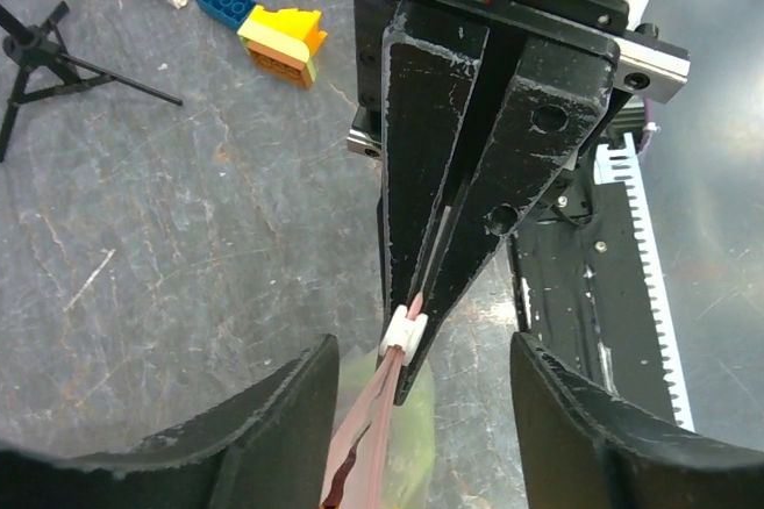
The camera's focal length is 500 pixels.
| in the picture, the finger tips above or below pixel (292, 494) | above |
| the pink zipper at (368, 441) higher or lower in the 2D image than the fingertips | lower |
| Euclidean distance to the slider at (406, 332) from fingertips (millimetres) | 6 |
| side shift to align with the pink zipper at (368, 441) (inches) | left: 0.6 |
